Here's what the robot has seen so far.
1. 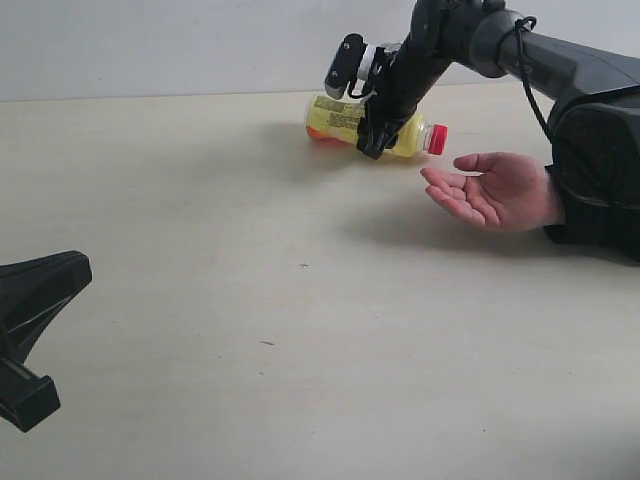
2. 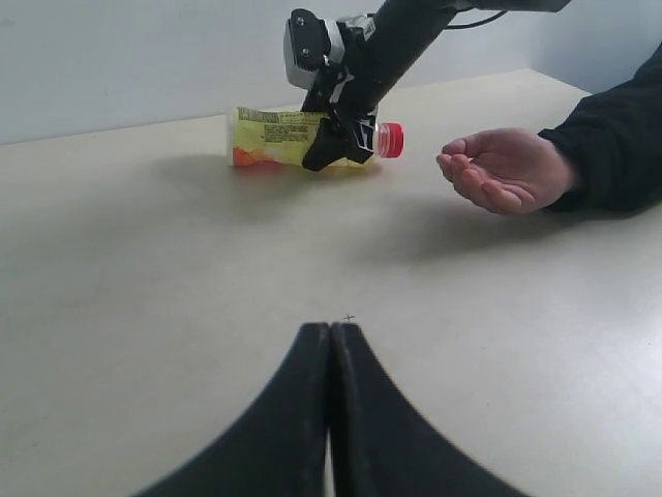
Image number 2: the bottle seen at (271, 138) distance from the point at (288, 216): 91 millimeters
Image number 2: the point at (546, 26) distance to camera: 948 millimeters
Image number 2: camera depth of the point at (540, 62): 999 millimeters
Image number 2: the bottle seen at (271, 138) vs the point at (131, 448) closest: The point at (131, 448)
